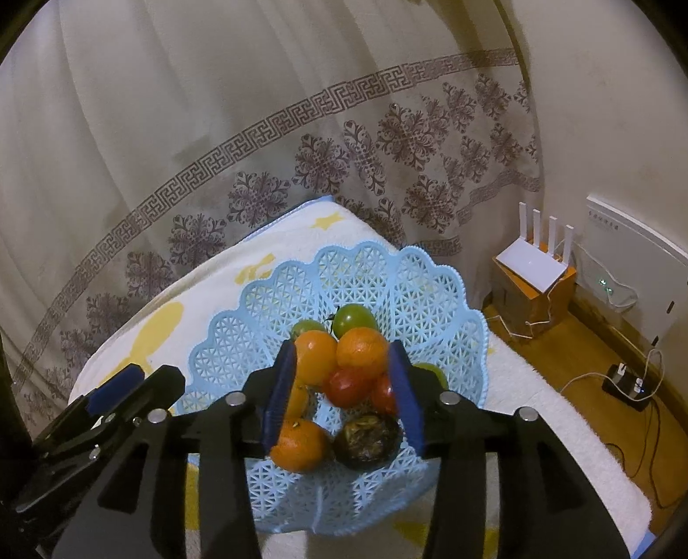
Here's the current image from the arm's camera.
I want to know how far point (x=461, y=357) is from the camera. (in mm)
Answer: 138
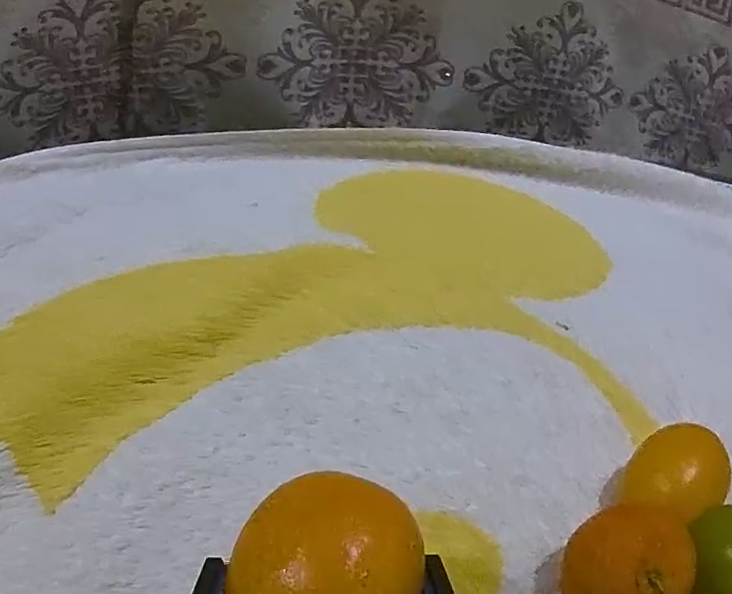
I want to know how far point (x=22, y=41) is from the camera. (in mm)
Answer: 348
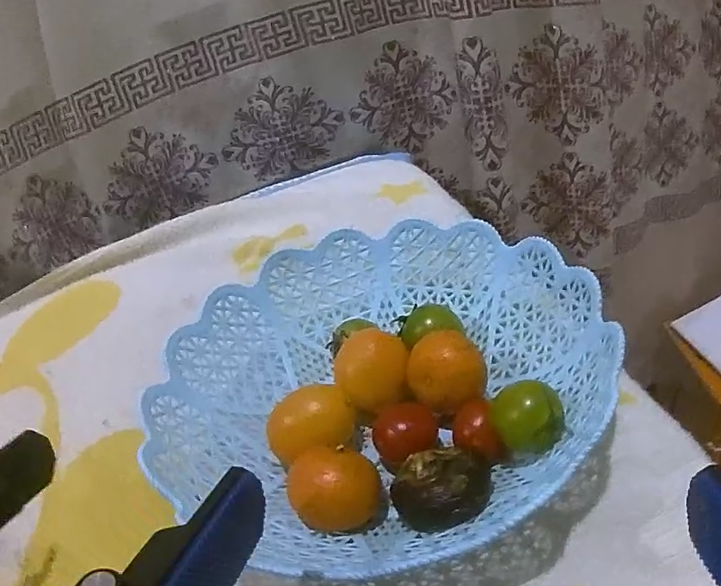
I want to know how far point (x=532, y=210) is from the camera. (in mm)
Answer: 639
